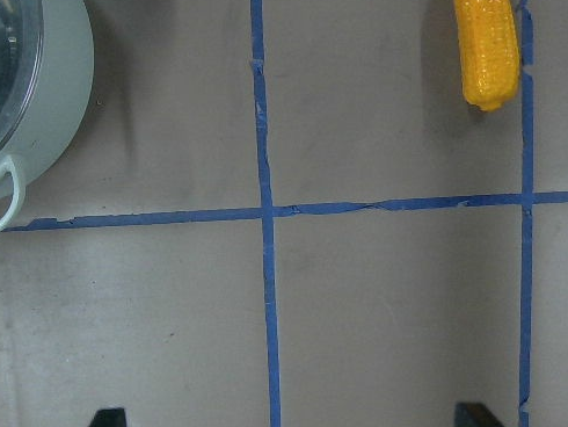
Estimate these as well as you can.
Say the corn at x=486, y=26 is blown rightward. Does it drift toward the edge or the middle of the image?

The edge

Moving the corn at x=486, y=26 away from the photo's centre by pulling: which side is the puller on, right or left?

Right

